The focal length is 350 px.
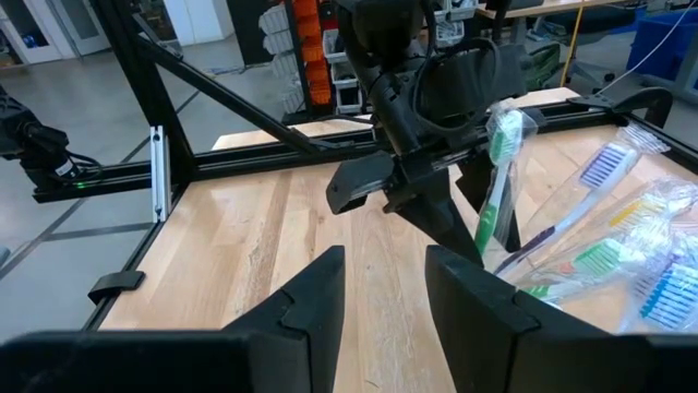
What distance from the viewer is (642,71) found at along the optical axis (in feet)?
8.57

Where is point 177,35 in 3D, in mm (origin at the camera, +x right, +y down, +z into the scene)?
(-2207, -2063, 4440)

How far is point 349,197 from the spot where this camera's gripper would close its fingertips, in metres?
0.11

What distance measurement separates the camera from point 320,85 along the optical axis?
2.44m

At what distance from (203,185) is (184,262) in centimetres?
19.3

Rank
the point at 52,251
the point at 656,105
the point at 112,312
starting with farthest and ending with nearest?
the point at 52,251 > the point at 656,105 > the point at 112,312

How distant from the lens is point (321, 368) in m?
0.07

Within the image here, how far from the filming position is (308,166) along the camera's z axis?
597 mm

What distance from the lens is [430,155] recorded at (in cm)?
23.8

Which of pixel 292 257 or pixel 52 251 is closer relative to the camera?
pixel 292 257

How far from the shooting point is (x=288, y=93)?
2.63m

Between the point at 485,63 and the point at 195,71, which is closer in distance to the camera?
the point at 485,63

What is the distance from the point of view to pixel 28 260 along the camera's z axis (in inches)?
72.96

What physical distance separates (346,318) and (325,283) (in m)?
0.28

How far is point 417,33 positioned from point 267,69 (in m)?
3.79

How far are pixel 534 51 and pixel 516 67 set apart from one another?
2.90 meters

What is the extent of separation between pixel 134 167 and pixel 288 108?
2.11 metres

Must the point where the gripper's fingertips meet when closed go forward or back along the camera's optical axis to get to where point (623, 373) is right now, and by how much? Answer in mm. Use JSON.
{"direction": "back", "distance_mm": 71}

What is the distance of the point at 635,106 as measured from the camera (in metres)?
0.56

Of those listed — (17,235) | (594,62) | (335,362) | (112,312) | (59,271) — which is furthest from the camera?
(594,62)

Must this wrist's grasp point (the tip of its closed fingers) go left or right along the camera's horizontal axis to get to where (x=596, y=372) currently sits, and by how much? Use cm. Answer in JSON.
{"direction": "right", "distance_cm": 1.9}

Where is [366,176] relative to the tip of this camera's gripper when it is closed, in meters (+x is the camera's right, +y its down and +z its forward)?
(0.000, -0.031, 0.105)

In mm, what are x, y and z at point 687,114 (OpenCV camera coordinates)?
(2099, -519, 2169)

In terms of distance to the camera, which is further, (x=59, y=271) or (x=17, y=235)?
(x=17, y=235)

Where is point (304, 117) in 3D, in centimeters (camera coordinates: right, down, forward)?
(-33.6, -59.0, 258.8)

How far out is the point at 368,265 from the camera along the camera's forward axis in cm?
39.4

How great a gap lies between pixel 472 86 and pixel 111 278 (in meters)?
0.45
